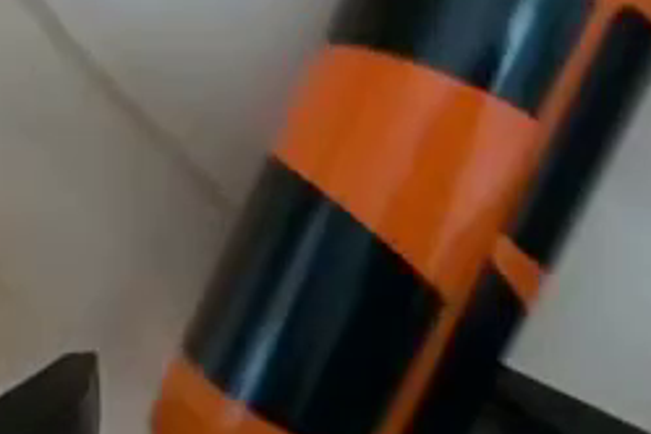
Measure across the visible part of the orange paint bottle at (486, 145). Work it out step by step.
Physical span ≈ 3.0 cm
Endpoints: (315, 60), (586, 195)
Span in pixels = √((586 − 315)² + (195 − 60)²) = 303 px
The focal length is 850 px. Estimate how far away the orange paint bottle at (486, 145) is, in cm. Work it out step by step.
Depth = focal length × physical span / span in pixels = 850 × 3.0 / 303 = 8.4 cm
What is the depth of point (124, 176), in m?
0.113
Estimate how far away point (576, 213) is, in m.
0.085
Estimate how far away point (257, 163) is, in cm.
11.3
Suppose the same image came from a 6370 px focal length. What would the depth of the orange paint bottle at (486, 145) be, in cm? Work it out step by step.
Depth = focal length × physical span / span in pixels = 6370 × 3.0 / 303 = 63.1 cm
